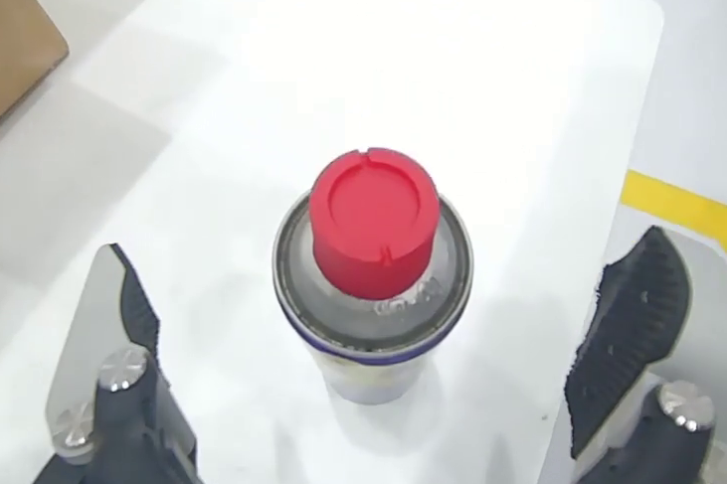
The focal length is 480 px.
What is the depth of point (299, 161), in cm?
35.0
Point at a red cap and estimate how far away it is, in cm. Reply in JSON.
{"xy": [373, 206], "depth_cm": 11.2}
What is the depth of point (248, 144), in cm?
35.7
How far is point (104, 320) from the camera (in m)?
0.10
